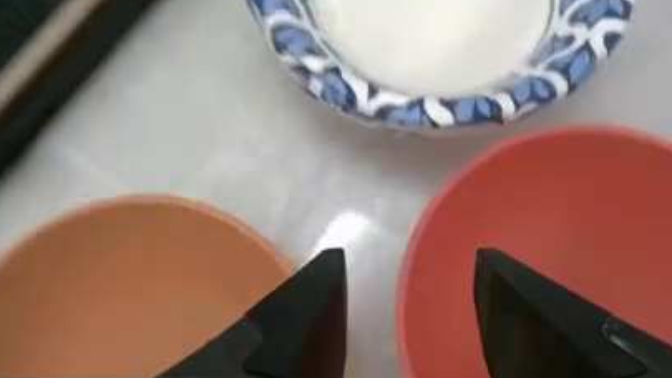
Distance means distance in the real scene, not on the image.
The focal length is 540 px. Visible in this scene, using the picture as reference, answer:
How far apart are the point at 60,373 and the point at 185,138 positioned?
4.95 inches

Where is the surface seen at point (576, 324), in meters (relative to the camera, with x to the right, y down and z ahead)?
(0.032, 0.018, 0.071)

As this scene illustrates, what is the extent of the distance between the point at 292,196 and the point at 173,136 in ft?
0.239

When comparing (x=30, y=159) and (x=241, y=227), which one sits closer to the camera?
(x=241, y=227)

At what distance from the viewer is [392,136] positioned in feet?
0.946

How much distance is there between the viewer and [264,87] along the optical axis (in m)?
0.299

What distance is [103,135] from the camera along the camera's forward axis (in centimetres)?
29.1

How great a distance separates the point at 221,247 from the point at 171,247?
0.024m

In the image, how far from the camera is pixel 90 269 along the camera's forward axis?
0.746 feet

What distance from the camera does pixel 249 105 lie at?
296 mm

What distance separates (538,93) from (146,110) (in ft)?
0.662

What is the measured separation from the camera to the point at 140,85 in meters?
0.300

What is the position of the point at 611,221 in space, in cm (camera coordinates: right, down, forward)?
(12.4, 1.5, 23.6)

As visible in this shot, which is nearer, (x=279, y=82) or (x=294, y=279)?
(x=294, y=279)

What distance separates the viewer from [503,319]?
3.43 inches

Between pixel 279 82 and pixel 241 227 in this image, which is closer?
pixel 241 227

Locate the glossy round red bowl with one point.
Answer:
(621, 261)

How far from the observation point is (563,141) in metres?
0.212
